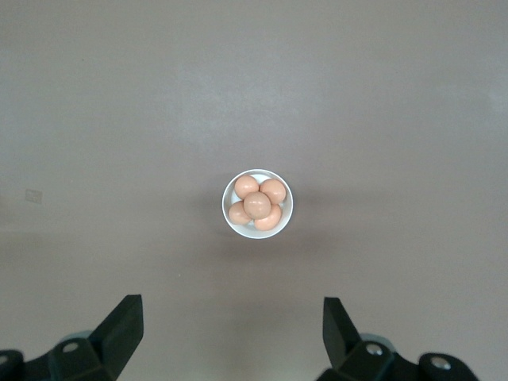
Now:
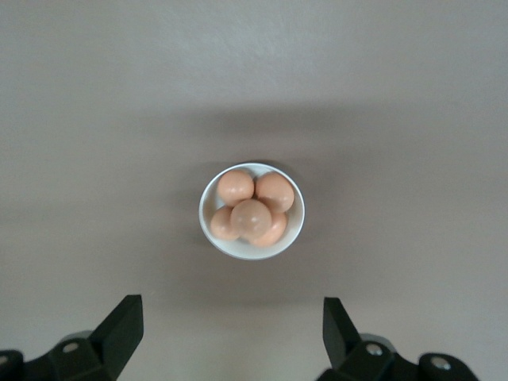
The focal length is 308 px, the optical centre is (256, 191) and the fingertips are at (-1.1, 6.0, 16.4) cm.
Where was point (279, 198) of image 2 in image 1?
[276, 192]
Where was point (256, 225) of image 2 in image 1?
[261, 207]
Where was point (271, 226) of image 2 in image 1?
[270, 214]
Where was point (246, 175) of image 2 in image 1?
[254, 180]
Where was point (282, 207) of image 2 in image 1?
[278, 199]
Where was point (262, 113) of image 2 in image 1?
[265, 140]
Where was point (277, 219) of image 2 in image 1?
[274, 208]
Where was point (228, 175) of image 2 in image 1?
[242, 178]
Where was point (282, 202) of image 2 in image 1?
[278, 195]
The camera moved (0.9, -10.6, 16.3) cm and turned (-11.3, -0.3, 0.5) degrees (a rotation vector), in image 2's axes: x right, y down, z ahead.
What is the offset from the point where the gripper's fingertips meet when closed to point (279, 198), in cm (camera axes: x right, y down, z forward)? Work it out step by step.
In image 1: (276, 192)
Lens distortion: small
Without the rotation = (276, 192) rotated by (11.3, 0.3, -0.5) degrees = (278, 130)
Shift in y = 130 - 198 = -68 px
Pixels from centre = 130 - 191 = -61 px
Depth = (focal length * move down - pixels from centre * move ahead) / shift = (308 * (-10.6) - (-61) * 16.3) / (-68) = (-3264.8 - (-994.3)) / (-68) = -2270.5 / (-68) = 33.4 cm
Right of the camera = (x - centre x) * depth / focal length = (279 - 256) * 33.4 / 308 = 2.5 cm
Down from the camera = (y - centre y) * depth / focal length = (198 - 191) * 33.4 / 308 = 0.8 cm
From the fingertips = (right, down, depth) - fingertips = (2.5, 0.8, 33.4) - (-1.1, 6.0, 16.4) = (3.6, -5.2, 17.0) cm
Between the fingers? no
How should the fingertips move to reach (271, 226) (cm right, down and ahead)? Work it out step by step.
In image 1: (270, 214)
Lens distortion: small
Without the rotation = (270, 214) rotated by (11.3, 0.3, -0.5) degrees = (272, 153)
Shift in y = 153 - 226 = -73 px
Pixels from centre = 153 - 191 = -38 px
Depth = (focal length * move down - pixels from centre * move ahead) / shift = (308 * (-10.6) - (-38) * 16.3) / (-73) = (-3264.8 - (-619.4)) / (-73) = -2645.4 / (-73) = 36.2 cm
Right of the camera = (x - centre x) * depth / focal length = (271 - 256) * 36.2 / 308 = 1.8 cm
Down from the camera = (y - centre y) * depth / focal length = (226 - 191) * 36.2 / 308 = 4.1 cm
From the fingertips = (right, down, depth) - fingertips = (1.8, 4.1, 36.2) - (-1.1, 6.0, 16.4) = (2.9, -1.9, 19.8) cm
Between the fingers? no
